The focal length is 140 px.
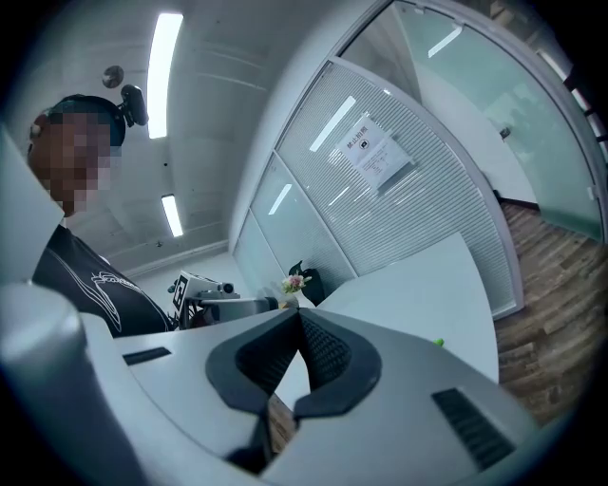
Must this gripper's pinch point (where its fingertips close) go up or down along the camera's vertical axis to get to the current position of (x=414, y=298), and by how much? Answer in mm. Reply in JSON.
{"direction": "down", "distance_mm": 168}

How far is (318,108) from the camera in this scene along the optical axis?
101.6 centimetres

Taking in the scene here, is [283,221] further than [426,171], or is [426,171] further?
[283,221]

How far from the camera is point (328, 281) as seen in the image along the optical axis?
4.994ft

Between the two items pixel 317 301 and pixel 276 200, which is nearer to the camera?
pixel 317 301

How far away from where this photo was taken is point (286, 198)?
5.376 ft

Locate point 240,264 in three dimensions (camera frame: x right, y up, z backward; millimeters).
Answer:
(-1644, -650, -3563)

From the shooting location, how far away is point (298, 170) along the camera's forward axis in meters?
1.39

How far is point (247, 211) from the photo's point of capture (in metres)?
2.41

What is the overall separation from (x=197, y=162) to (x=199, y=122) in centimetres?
81.1

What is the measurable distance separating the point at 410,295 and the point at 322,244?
1.01 meters

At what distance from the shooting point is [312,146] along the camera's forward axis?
3.921 feet

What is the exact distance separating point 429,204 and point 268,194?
5.761 ft

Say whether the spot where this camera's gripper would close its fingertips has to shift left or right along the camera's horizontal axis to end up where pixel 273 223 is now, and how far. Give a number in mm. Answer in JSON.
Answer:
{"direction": "left", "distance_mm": 419}

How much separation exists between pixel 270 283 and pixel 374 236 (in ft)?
6.92

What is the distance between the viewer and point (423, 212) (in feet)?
2.48

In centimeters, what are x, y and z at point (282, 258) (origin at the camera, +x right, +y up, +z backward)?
(-30.2, -27.5, -204.1)

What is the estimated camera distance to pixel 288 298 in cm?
227.7

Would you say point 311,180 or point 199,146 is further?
point 199,146

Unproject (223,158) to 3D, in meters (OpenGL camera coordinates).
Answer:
(-1.602, 1.618, -2.450)

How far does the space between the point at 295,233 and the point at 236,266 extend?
2.97 meters

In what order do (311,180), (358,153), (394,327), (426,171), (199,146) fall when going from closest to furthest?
(394,327), (426,171), (358,153), (311,180), (199,146)

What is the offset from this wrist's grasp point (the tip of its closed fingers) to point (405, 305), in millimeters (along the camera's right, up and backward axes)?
(387, -193, -339)

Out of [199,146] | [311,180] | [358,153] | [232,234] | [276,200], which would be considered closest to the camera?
[358,153]

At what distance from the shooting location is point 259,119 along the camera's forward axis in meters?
1.55

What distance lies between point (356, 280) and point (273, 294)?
195.5cm

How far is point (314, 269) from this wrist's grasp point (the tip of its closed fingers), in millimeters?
1354
